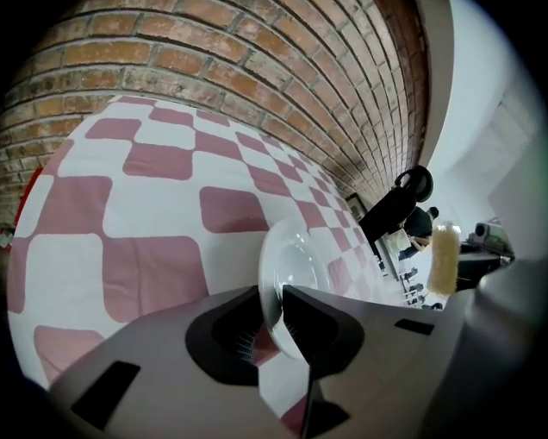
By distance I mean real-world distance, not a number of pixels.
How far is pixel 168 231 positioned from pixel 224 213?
0.063m

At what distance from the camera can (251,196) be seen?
18.7 centimetres

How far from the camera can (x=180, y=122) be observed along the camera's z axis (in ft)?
0.570

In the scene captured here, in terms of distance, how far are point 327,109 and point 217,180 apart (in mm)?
431

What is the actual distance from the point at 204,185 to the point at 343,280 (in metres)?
0.282

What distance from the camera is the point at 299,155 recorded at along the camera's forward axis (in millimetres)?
461

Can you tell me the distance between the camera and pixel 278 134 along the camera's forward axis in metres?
0.380

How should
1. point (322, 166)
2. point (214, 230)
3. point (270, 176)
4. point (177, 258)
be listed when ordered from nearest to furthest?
point (177, 258), point (214, 230), point (270, 176), point (322, 166)

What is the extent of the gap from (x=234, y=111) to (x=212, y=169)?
0.236 metres

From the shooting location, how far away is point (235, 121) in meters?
0.299

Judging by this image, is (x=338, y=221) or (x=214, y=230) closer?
(x=214, y=230)

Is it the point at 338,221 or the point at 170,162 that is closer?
the point at 170,162

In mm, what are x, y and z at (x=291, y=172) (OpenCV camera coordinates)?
(46, -124, 329)

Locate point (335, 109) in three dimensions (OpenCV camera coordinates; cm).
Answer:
(20.5, -36.8, 33.6)

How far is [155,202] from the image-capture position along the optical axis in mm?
101

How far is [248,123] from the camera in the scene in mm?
319

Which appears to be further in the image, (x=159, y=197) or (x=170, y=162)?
(x=170, y=162)

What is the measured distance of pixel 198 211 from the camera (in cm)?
12.6

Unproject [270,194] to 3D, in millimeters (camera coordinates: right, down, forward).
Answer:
(-7, -42, 218)

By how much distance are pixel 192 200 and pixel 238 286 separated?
0.102 metres

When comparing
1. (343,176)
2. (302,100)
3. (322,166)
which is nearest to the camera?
(302,100)

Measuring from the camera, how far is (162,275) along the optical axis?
0.079 metres

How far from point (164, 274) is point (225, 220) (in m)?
0.081
